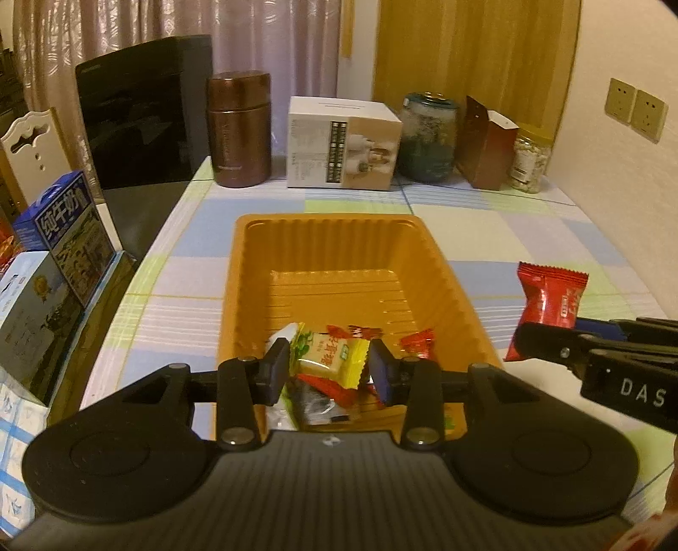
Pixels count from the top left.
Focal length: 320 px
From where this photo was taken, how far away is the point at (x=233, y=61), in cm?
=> 115.9
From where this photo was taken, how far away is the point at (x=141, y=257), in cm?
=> 87.5
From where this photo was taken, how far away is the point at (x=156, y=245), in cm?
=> 39.3
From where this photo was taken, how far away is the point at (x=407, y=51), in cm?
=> 50.3
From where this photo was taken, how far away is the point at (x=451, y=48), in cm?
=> 49.5
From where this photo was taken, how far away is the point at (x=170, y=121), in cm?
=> 61.7
